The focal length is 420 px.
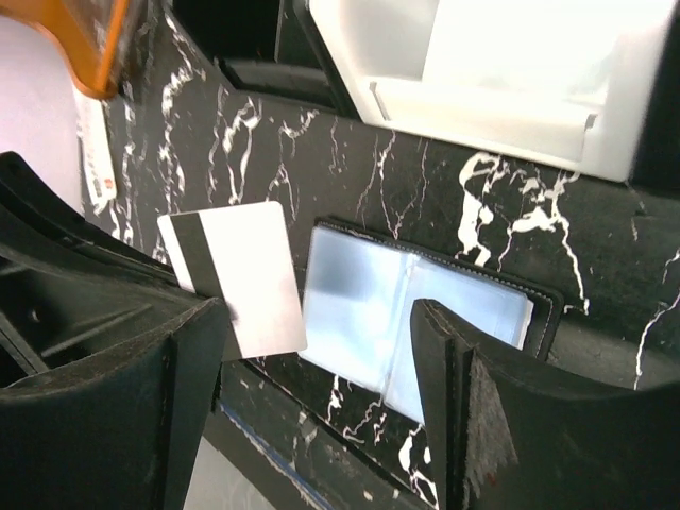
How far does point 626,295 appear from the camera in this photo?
6.92 inches

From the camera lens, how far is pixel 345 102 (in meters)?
0.210

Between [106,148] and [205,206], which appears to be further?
[106,148]

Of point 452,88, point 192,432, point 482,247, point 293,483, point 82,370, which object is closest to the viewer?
point 82,370

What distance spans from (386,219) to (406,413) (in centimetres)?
11.8

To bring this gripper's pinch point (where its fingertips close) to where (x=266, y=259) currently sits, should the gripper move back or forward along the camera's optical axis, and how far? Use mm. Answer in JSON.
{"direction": "forward", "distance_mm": 41}

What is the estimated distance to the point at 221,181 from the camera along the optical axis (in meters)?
0.360

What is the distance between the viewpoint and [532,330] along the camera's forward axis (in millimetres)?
203

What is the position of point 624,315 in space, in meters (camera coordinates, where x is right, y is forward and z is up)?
(0.122, 0.177, -0.024)

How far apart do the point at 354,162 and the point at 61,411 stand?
224mm

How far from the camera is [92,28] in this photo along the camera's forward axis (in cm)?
46.5

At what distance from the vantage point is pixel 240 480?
16.55 inches

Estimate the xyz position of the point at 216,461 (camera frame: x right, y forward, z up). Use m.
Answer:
(-0.135, 0.450, -0.220)

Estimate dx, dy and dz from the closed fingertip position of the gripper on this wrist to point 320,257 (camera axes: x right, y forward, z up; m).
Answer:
(-0.005, 0.120, 0.018)

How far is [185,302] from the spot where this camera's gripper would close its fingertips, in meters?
0.076

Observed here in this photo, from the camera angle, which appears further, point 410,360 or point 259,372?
point 259,372

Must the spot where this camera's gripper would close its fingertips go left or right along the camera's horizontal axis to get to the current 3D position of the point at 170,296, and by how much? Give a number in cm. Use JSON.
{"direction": "left", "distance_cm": 6.9}

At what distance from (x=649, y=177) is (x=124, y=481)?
0.173 meters

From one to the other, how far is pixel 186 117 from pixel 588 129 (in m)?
0.342

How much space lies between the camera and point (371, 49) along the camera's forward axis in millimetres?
180

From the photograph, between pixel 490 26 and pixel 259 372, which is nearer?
pixel 490 26

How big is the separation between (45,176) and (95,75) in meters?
0.216

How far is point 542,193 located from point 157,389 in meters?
0.177

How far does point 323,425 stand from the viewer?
12.81 inches

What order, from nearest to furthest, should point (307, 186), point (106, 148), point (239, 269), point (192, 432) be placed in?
point (192, 432) → point (239, 269) → point (307, 186) → point (106, 148)

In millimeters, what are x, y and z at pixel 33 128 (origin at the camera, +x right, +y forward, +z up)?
(-406, 546, 173)

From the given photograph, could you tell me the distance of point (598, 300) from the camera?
18.3 cm
